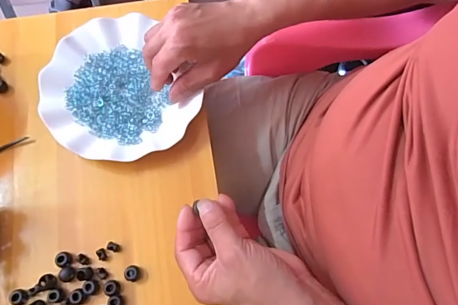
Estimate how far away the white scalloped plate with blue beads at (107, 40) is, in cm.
44.9
